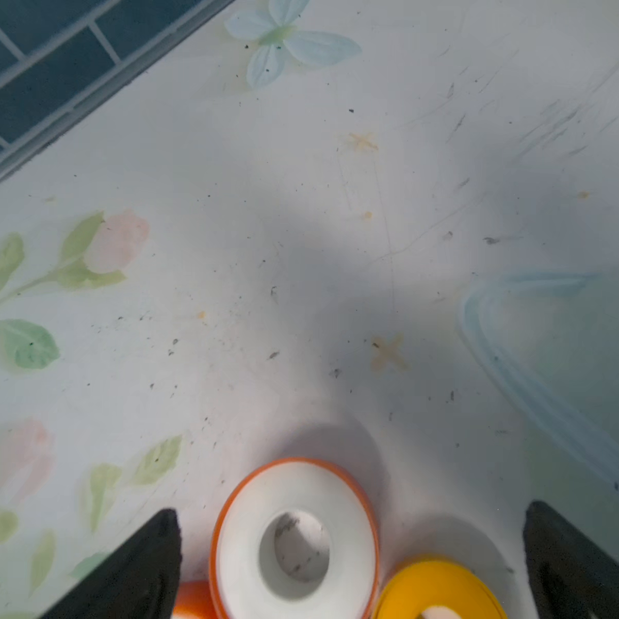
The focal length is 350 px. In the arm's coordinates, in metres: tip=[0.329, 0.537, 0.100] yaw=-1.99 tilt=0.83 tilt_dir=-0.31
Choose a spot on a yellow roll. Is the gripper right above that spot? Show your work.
Yellow roll: pixel (428, 583)
Going straight down, the gripper lands at: (361, 497)
Error right in the picture ≈ 0.027 m
Error up in the picture ≈ -0.029 m
Picture right, in the arm's axes = (cos(yaw), sin(yaw)) = (cos(-1.99), sin(-1.99)) = (-0.407, -0.913)
Picture up, in the arm's axes = (-sin(yaw), cos(yaw)) = (0.913, -0.407)
Move = error right · picture right + error up · picture up = 0.027 · (-0.407, -0.913) + (-0.029) · (0.913, -0.407) = (-0.037, -0.013) m
New position = tip + move = (0.329, 0.537) + (-0.037, -0.013) = (0.292, 0.524) m
Distance to move = √((-0.037)² + (-0.013)²) = 0.039 m
Lined up (within 0.02 m)? 0.039 ≥ 0.02, so no
